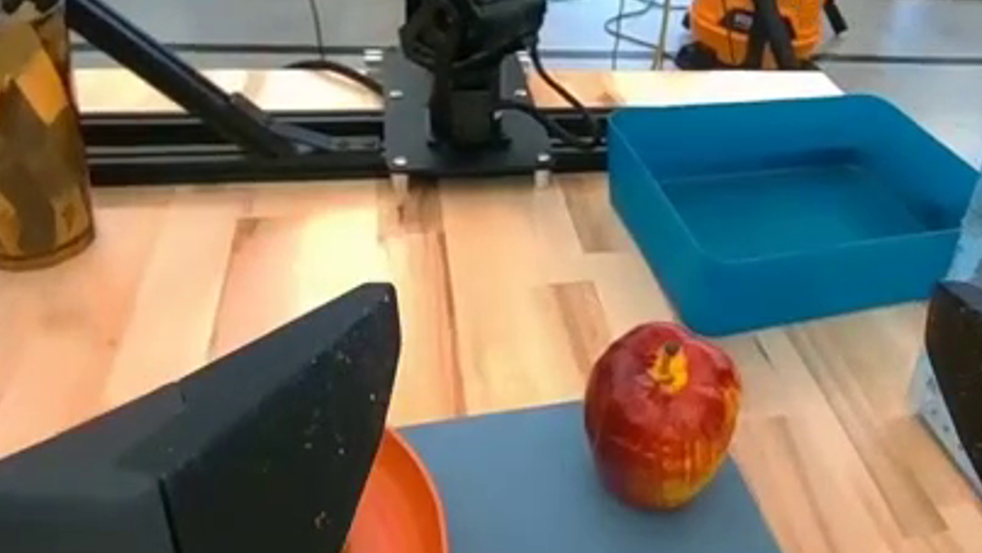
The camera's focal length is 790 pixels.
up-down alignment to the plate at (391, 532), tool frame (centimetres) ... 20.8 down
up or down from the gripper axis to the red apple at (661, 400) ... down
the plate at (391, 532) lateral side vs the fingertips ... left
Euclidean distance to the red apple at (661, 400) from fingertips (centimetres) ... 24.7
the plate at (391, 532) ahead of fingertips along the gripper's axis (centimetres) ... 16.7
